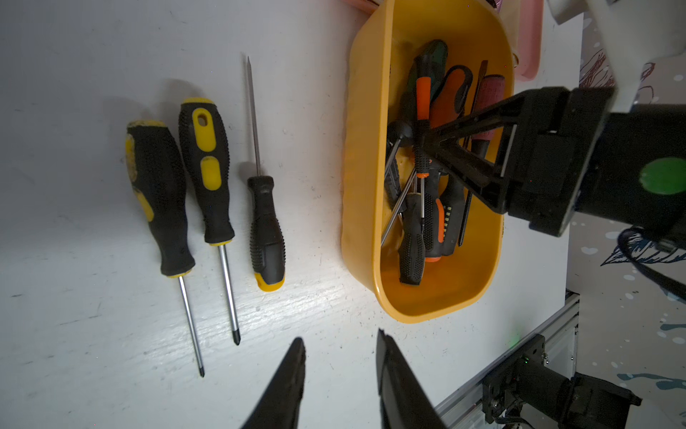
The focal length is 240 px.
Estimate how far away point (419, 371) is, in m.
0.291
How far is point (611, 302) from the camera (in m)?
0.543
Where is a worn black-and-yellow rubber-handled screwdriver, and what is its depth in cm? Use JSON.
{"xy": [201, 126], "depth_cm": 13.7}
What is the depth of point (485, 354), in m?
0.373
